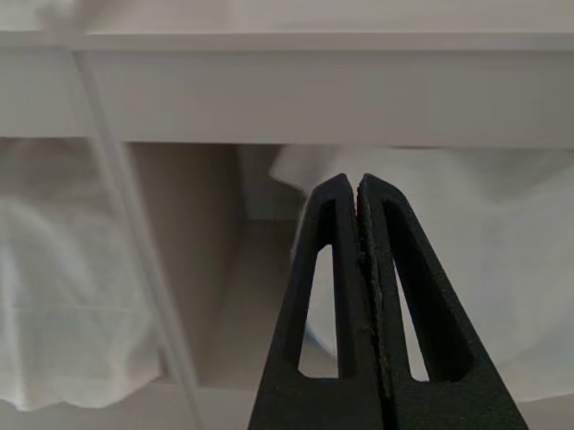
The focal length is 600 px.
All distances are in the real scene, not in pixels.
- the spot at pixel 67,69 to the spot at pixel 311,88 straight line: 7.8 inches.
- the spot at pixel 517,271 camera distance: 26.6 inches.
- Euclidean distance the spot at pixel 239,21 to the spot at pixel 47,147: 18.9 inches.
- estimated depth of the spot at pixel 239,21: 18.1 inches.
- measured depth of the spot at pixel 47,147: 33.0 inches.
